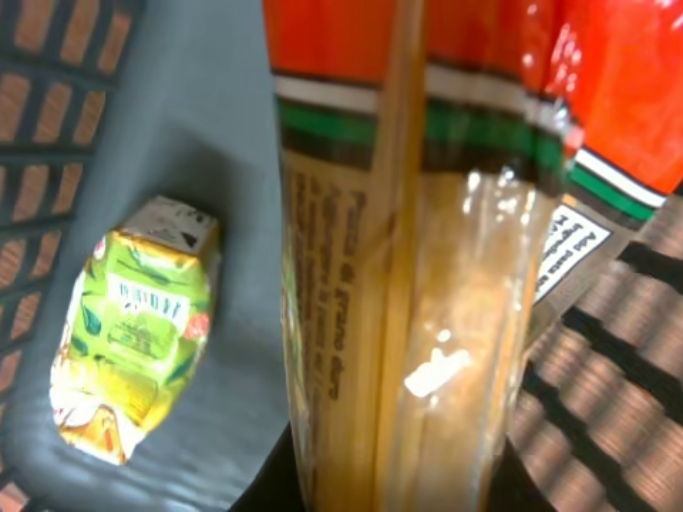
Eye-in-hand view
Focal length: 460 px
<question>Determine the length of the green juice carton. (in cm)</question>
<answer>About 13.4 cm.</answer>
<question>Estimate depth: the green juice carton. (in cm)</question>
<answer>About 22.0 cm.</answer>
